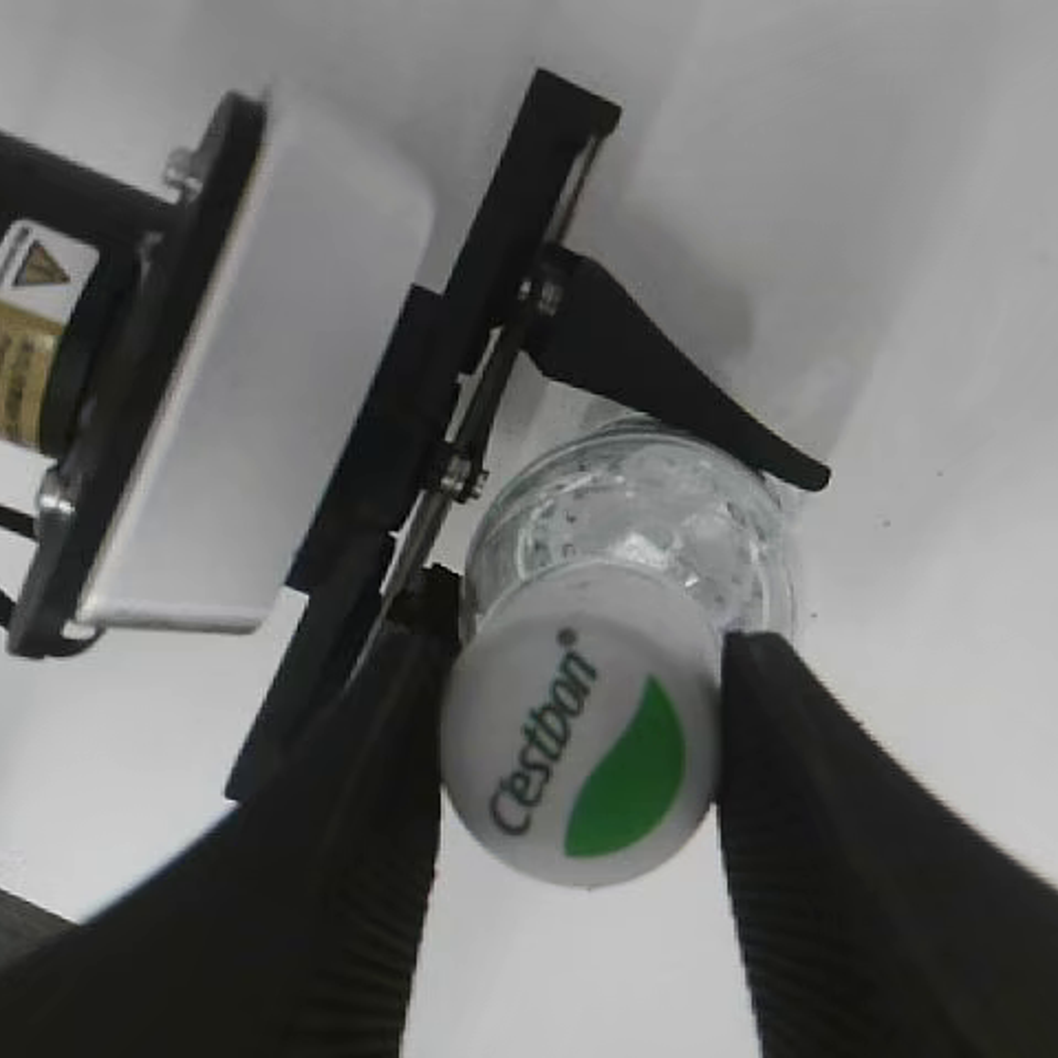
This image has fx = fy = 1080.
<question>The white cap at (x=578, y=739) wider than 1 cm? Answer yes or no.</question>
<answer>Yes</answer>
<question>where is the white cap at (x=578, y=739) relative to the bottle at (x=554, y=699) in camera left/right, up/down, forward/back terms? Give it in cm.</question>
<answer>0.2 cm right, 0.4 cm down, 0.0 cm back</answer>
